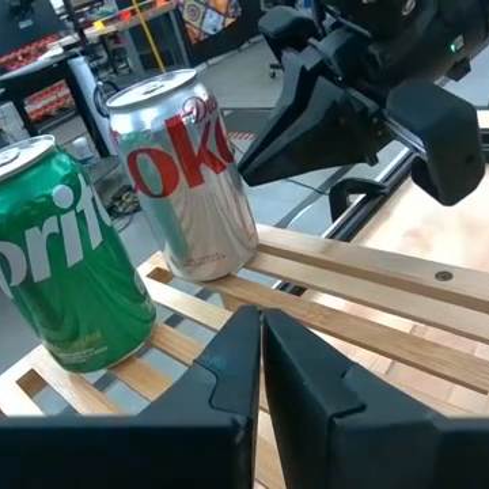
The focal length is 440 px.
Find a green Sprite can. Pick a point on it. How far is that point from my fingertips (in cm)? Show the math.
Where the fingertips would meet: at (260, 325), depth ≈ 11.0 cm
Green Sprite can: at (33, 219), depth ≈ 19.4 cm
Forward = object depth − fingertip depth = 19.4 − 11.0 = 8.4 cm
Right of the fingertips ≈ -9.2 cm
Down from the fingertips ≈ -3.2 cm
Total distance = √(forward² + right² + down²) = √(8.4² + (-9.2)² + (-3.2)²) = 12.9 cm
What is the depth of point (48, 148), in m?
0.203
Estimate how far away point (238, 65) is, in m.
5.187
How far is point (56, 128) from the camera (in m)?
4.126
